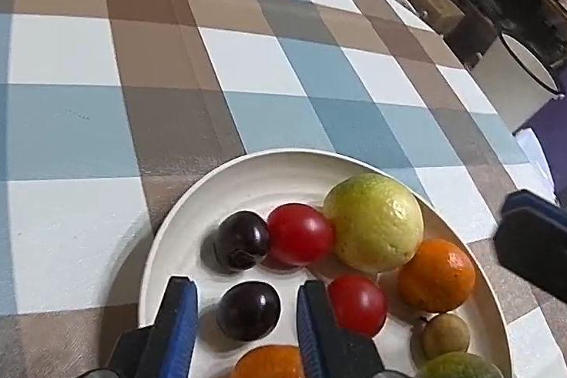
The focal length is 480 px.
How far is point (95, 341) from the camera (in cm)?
17.1
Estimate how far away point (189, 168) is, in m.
0.244
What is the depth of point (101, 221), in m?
0.205
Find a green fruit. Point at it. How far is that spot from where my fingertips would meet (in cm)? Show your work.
Where the fingertips would meet: pixel (248, 294), depth ≈ 13.1 cm
Green fruit: pixel (375, 213), depth ≈ 21.1 cm
Forward = object depth - fingertip depth = 21.1 - 13.1 = 8.0 cm
Right of the fingertips ≈ 5.8 cm
Down from the fingertips ≈ -1.5 cm
Distance = √(forward² + right² + down²) = √(8.0² + 5.8² + (-1.5)²) = 10.0 cm
